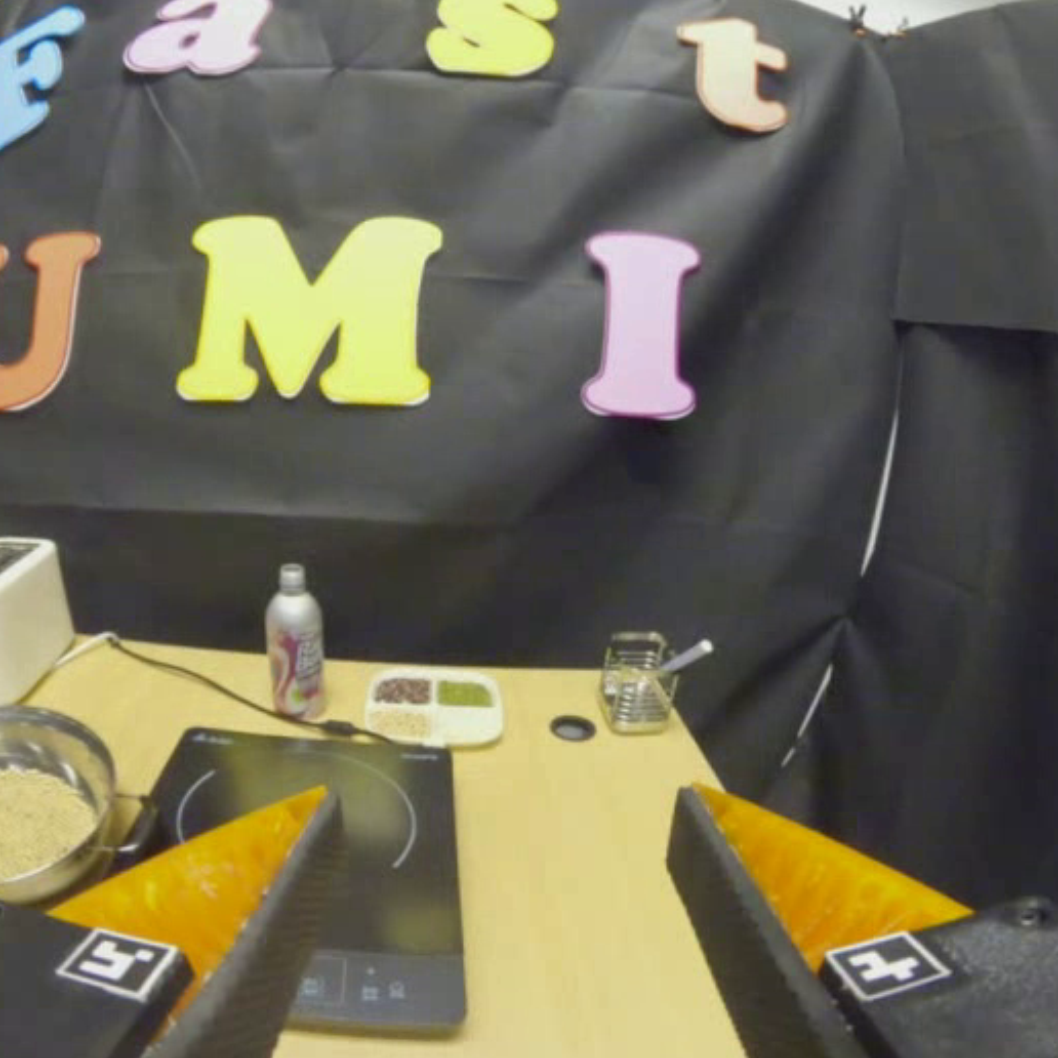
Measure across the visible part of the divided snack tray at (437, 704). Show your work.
Actual size ~ 16.8 cm
Edge pixels: (366, 702), (501, 710)
Apparent size = sqrt((501 - 366)**2 + (710 - 702)**2) = 135 px
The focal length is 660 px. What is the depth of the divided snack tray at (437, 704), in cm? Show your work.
Depth = focal length * actual size / apparent size = 660 * 16.8 / 135 = 82.1 cm
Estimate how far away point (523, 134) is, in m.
0.833
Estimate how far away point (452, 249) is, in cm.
88.2
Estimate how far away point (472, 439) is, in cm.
95.2
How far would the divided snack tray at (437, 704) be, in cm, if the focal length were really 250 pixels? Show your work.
Depth = focal length * actual size / apparent size = 250 * 16.8 / 135 = 31.1 cm
